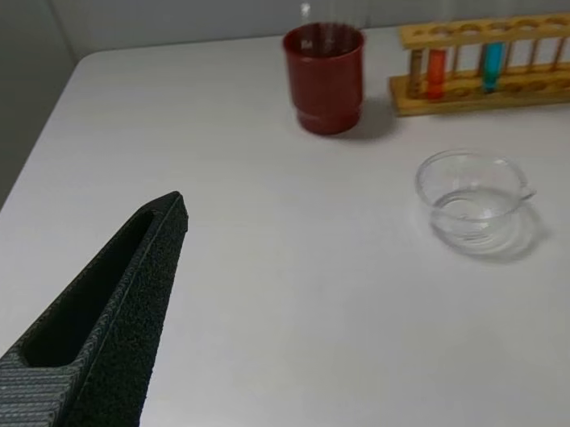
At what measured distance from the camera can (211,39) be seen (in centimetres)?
73.7

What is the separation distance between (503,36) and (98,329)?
1.659 ft

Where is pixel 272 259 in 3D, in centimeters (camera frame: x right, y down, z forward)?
(-0.9, 3.8, 43.2)

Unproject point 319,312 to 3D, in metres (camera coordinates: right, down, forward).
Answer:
(0.027, 0.074, 0.388)

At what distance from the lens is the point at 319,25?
526mm

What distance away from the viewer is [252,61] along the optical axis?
0.67 meters

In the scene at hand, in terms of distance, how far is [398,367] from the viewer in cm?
34.6

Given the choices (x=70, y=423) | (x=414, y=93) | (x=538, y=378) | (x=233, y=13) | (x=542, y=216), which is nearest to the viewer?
(x=70, y=423)

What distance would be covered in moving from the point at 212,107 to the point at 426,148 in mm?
247

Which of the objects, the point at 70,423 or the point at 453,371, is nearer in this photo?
the point at 70,423

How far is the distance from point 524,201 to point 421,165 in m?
0.10

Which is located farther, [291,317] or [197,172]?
[197,172]

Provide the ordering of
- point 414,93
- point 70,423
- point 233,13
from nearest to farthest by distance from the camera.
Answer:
point 70,423, point 414,93, point 233,13

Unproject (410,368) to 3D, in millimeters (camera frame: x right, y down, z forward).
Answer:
(86, 106, 345)

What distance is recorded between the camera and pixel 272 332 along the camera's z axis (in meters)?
0.38

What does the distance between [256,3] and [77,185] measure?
34.7 centimetres

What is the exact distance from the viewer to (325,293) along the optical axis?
1.313 ft

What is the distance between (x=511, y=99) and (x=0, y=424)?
56.8 centimetres

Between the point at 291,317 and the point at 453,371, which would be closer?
the point at 453,371

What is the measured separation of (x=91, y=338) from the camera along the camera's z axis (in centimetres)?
8.5

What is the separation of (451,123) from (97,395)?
512 mm

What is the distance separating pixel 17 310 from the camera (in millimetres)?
428

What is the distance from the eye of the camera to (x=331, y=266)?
419 millimetres
